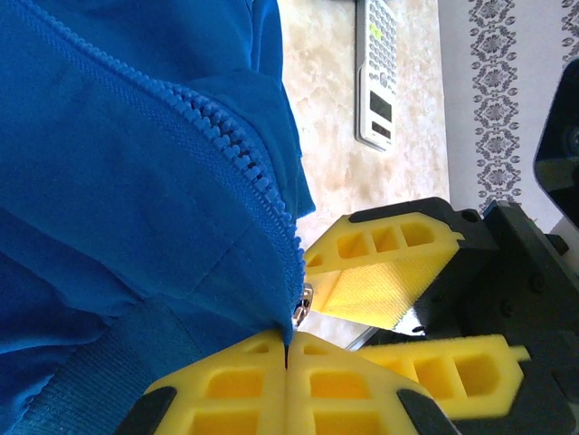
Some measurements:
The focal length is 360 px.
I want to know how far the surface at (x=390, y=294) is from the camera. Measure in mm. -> About 135 millimetres.
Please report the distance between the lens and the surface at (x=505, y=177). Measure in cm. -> About 64.1 centimetres.
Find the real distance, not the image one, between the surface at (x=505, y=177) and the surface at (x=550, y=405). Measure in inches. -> About 26.1 inches.
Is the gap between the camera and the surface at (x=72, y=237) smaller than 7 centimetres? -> No.
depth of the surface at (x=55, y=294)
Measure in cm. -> About 11.6 centimetres.
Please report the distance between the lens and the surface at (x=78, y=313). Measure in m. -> About 0.121 metres.
